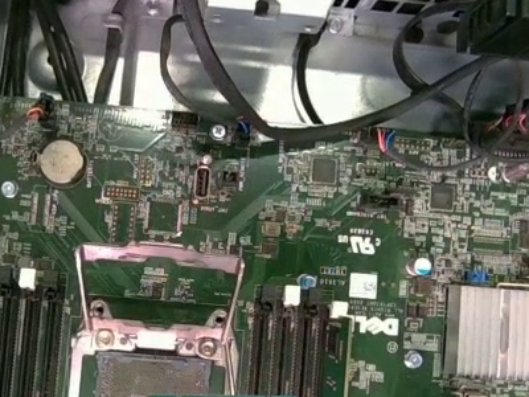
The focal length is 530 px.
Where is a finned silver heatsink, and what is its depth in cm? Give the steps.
Position in the image: (497, 327)
Endpoints: (495, 378), (501, 288)
Size in pixels = √((501 − 495)² + (378 − 288)²) = 90 px
Actual size ≈ 4.1 cm
Depth = focal length × actual size ÷ size in pixels = 530 × 4.1 ÷ 90 = 24.1 cm
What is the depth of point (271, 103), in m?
0.264
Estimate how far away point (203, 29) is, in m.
0.183
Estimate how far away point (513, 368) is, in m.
0.237
